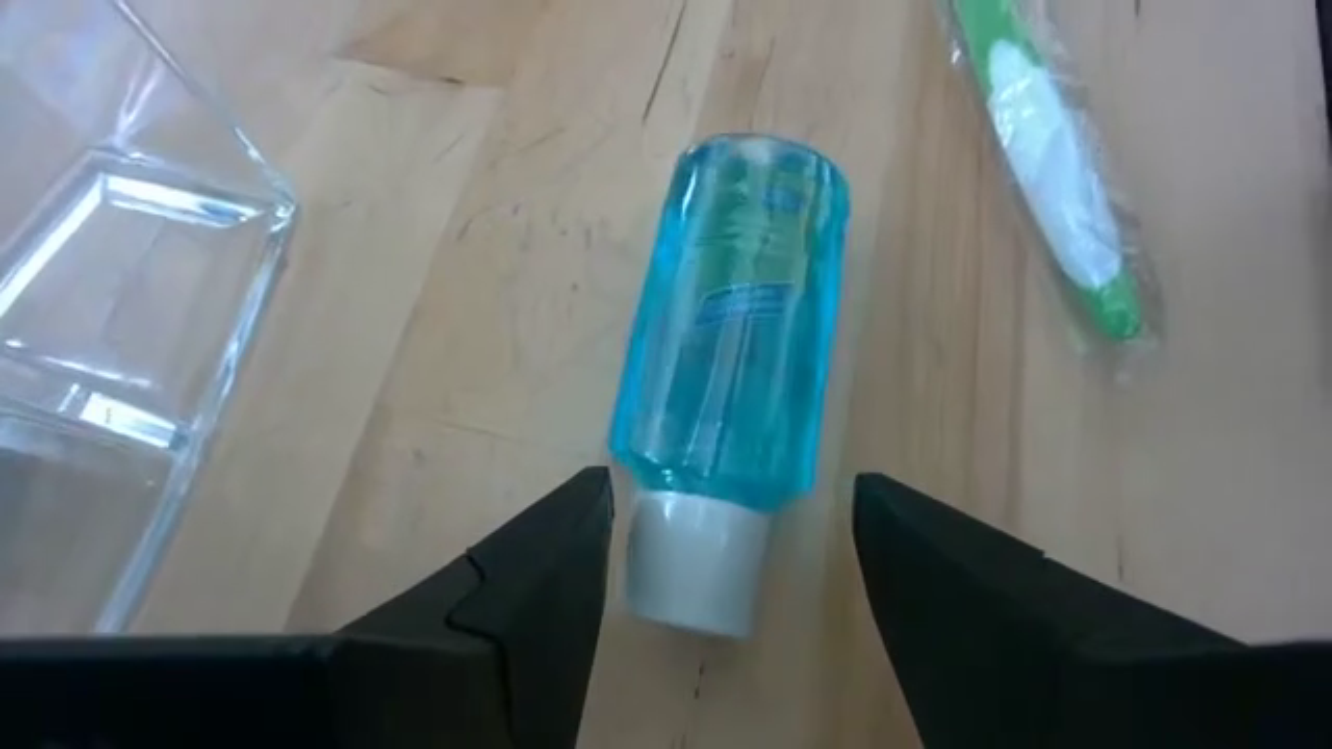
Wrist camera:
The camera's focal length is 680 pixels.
Q1. If the picture were gradually cropped from its left side, which of the wrapped green toothbrush at <1052, 188> or the white cap at <687, 562> would survive longer?
A. the white cap
B. the wrapped green toothbrush
A1. B.

Q2. If the photo were flipped upside down, which of the blue mouthwash bottle at <727, 313> or the white cap at <687, 562> would end up nearer the bottom edge?
A. the white cap
B. the blue mouthwash bottle
A2. B.

Q3. Viewing this image upside down (turned, not mirrored), which side of the wrapped green toothbrush at <1052, 188> is the blue mouthwash bottle at <727, 313> on, right or left?
A. left
B. right
A3. B.

Q4. Which of the white cap at <687, 562> or the wrapped green toothbrush at <1052, 188> sits with a smaller gap to the image's upper border?
A. the white cap
B. the wrapped green toothbrush
A4. B.

Q5. Ranked by vertical place in the image, with rank 1 nearest the top edge, which of the wrapped green toothbrush at <1052, 188> or the blue mouthwash bottle at <727, 313> has the higher-numbered rank?
A. the blue mouthwash bottle
B. the wrapped green toothbrush
A5. A.

